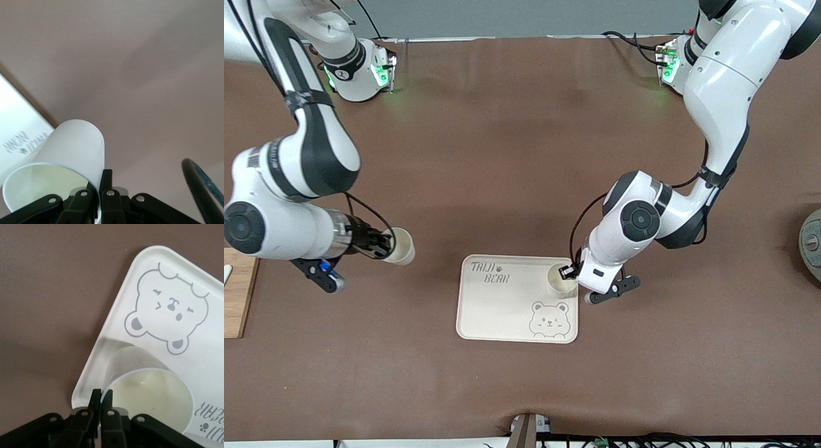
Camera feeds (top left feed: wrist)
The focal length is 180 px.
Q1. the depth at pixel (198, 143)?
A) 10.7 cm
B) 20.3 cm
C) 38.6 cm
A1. C

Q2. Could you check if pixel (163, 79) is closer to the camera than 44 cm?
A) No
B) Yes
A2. B

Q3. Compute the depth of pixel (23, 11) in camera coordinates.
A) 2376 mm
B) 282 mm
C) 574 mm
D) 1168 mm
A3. B

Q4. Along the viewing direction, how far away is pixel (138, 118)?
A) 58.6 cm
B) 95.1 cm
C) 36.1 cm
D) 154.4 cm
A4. C

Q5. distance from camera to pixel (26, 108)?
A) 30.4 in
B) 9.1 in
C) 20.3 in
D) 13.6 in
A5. D

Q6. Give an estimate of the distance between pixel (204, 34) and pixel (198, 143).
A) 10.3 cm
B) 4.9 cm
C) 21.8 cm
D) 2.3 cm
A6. C

